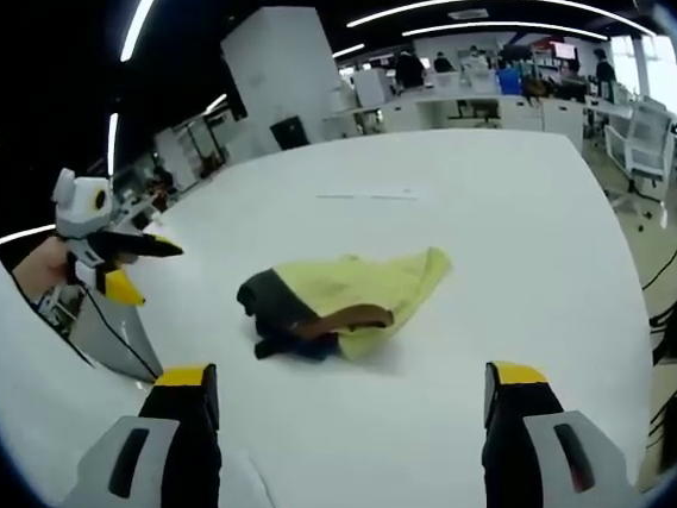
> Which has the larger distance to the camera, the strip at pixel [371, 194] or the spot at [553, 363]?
strip at pixel [371, 194]
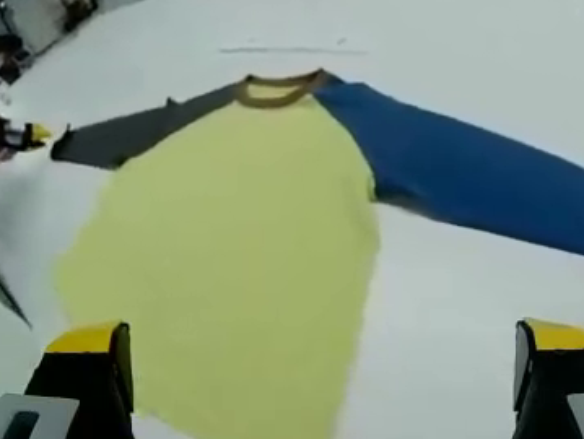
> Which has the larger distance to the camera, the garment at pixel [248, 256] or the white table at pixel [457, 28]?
white table
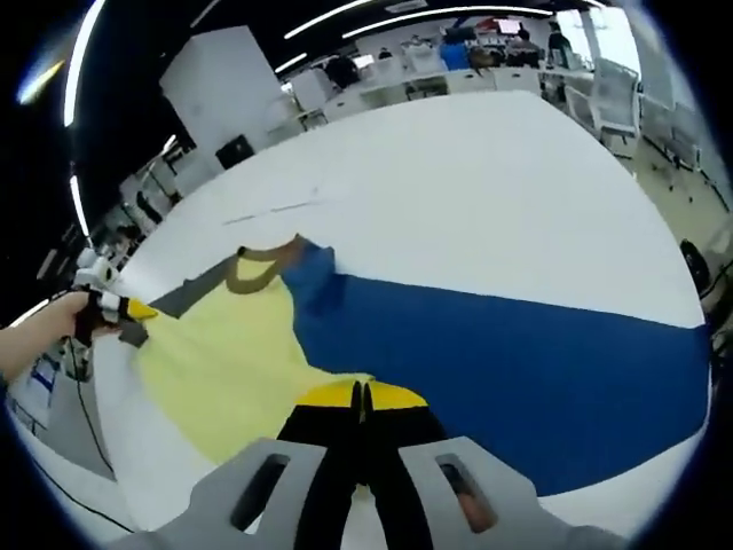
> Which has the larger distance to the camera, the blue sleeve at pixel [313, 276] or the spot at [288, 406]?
blue sleeve at pixel [313, 276]
